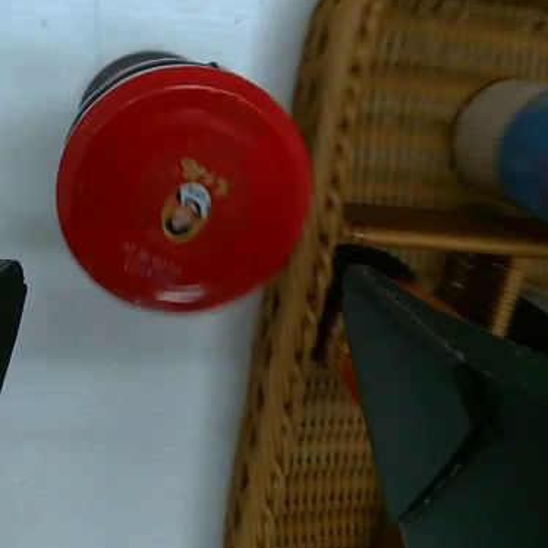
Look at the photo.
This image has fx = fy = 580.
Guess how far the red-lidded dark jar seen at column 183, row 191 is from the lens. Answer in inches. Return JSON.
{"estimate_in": 5.7}
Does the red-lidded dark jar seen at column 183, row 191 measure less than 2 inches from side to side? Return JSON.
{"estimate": false}
